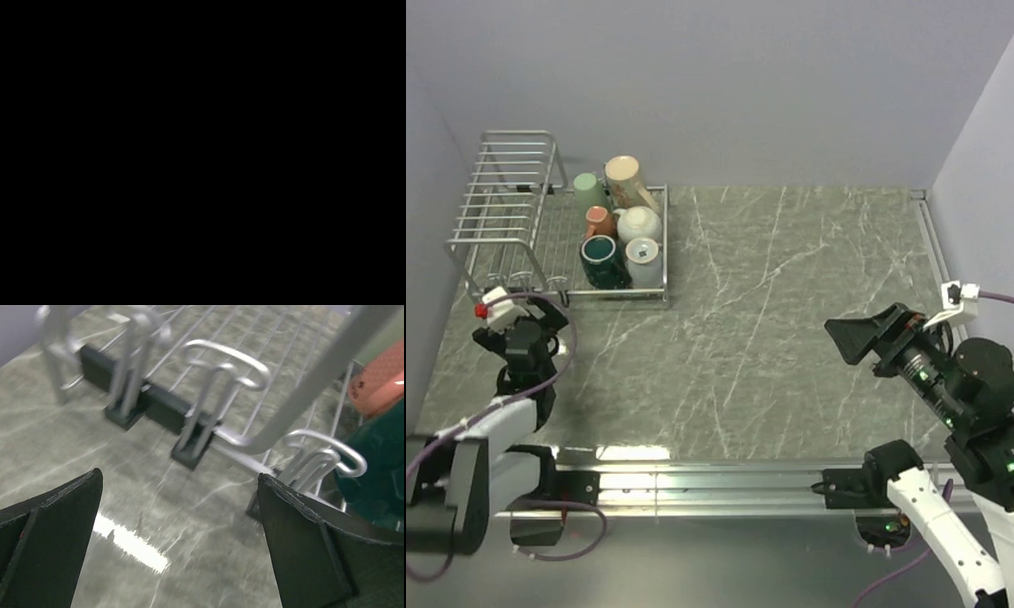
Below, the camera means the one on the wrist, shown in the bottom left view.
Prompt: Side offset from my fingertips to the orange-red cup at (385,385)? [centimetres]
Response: right: 16.6

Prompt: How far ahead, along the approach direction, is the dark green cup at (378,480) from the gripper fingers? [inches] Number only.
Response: 0.9

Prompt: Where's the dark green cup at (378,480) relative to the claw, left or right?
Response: right

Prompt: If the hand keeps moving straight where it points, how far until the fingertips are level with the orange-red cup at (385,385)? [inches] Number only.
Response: 3.9

